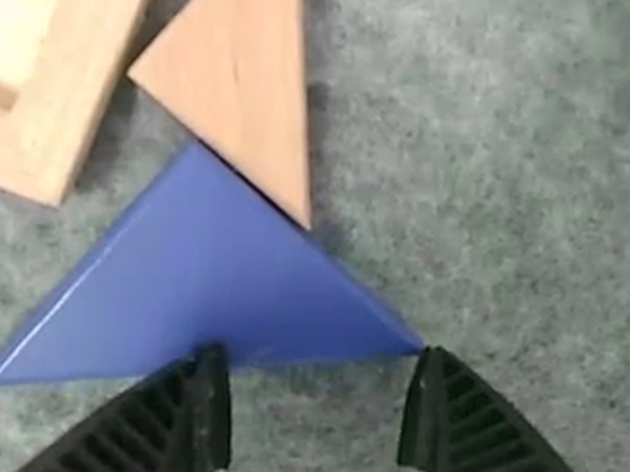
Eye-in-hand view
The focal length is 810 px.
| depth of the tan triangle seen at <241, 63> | 0.112 m. |
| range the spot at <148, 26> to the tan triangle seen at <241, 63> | 0.018 m. |
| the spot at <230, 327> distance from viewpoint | 0.116 m. |
